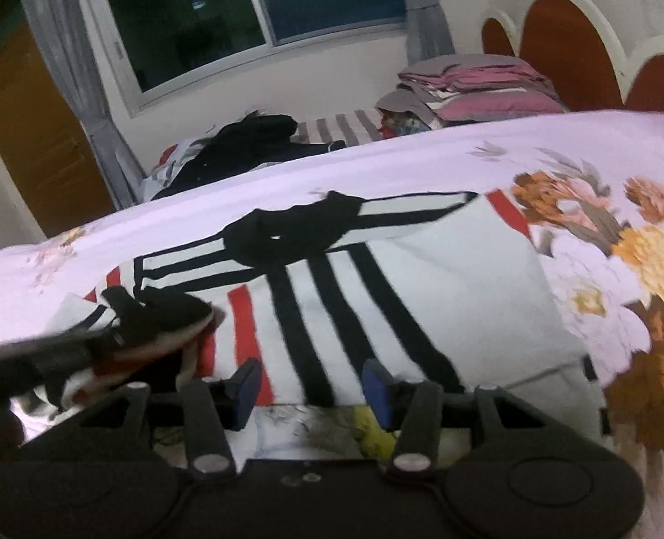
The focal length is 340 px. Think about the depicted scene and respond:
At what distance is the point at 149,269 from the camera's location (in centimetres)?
36.1

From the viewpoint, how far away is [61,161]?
1.584 m

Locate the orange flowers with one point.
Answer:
(641, 250)

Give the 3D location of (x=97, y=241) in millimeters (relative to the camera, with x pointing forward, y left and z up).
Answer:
(484, 399, 54)

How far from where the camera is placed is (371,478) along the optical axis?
52 millimetres

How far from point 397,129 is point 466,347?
114.1cm

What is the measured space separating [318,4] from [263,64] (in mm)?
450

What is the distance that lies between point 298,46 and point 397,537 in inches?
74.56

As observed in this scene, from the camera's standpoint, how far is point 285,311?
255 mm

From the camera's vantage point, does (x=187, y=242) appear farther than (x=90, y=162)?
No

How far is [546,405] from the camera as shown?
0.157 m

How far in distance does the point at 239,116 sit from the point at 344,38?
2.339 ft

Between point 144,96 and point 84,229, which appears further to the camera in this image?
point 144,96

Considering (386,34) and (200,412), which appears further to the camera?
(386,34)

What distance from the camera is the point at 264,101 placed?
163.1 centimetres

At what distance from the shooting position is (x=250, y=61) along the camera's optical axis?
151.7 cm

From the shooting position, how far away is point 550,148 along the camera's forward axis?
38.2 cm

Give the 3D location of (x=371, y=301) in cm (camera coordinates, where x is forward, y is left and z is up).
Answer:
(24.8, -2.9, -2.3)
